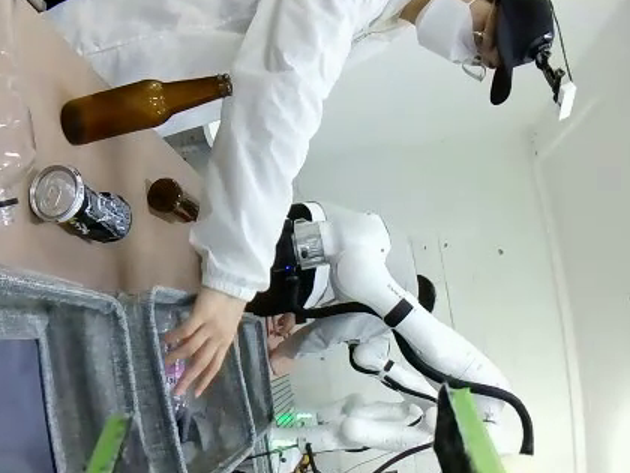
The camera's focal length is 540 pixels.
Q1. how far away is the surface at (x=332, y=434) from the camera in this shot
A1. ~219.4 cm

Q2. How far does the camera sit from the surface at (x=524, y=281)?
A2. ~362.6 cm

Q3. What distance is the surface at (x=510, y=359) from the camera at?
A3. ~355.3 cm

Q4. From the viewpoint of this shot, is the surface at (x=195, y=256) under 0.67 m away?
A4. Nope

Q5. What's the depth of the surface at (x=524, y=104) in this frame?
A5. ~325.9 cm

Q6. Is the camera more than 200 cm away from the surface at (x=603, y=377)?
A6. Yep

